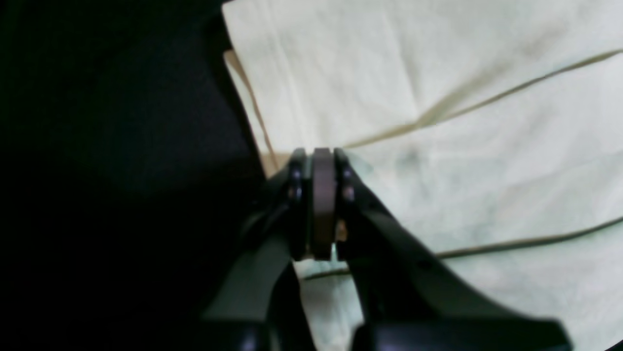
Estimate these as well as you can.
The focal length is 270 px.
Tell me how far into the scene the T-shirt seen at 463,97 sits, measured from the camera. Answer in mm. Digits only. 124
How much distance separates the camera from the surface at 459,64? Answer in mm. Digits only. 120
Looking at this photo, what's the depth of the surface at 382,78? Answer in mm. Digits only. 124
